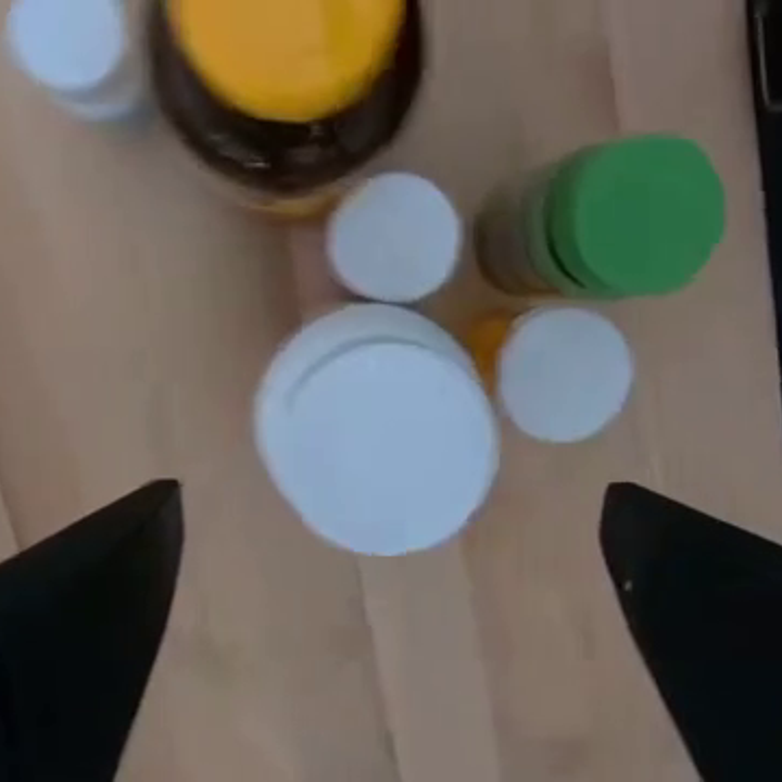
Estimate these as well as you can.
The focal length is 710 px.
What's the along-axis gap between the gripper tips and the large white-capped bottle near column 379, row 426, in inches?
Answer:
2.1 in in the pointing direction.
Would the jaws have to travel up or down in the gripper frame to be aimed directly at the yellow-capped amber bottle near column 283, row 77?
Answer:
Go up.
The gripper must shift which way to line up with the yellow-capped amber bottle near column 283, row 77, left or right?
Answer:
My answer: left.
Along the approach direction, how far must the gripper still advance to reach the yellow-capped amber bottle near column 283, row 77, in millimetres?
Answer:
About 66 mm.
